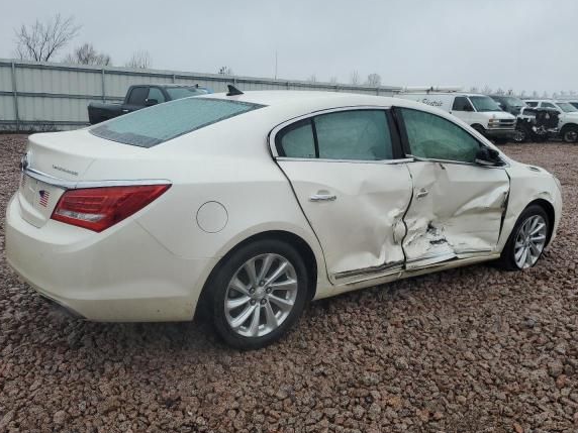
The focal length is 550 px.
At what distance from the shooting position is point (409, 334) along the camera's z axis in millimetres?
3564

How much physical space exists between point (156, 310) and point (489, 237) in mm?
2812

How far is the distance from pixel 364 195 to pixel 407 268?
0.71 m

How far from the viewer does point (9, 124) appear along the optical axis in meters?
17.1

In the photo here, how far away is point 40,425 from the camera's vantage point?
2.52m

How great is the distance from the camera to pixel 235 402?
2.78 metres

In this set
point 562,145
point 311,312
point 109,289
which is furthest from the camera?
point 562,145

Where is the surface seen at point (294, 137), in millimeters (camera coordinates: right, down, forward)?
(33, -481, 3330)

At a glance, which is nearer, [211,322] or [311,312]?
[211,322]

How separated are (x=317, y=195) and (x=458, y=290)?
174 centimetres

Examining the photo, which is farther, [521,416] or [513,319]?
[513,319]

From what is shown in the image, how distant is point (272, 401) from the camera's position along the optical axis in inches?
110

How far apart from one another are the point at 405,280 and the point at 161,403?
2345 millimetres

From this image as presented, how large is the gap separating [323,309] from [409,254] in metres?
0.71

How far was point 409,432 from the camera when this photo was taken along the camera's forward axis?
262 centimetres

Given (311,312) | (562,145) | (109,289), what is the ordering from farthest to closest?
(562,145) > (311,312) > (109,289)

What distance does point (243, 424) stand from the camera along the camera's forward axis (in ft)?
8.58

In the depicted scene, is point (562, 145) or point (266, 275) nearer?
point (266, 275)

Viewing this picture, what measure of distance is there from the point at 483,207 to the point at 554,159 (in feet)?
41.0

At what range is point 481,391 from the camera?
2.96 meters

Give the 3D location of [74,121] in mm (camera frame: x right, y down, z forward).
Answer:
(-7204, -3186, 18181)

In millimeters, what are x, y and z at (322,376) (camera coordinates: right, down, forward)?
(188, 895, 3039)

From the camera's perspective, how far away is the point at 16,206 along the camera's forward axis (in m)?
3.24
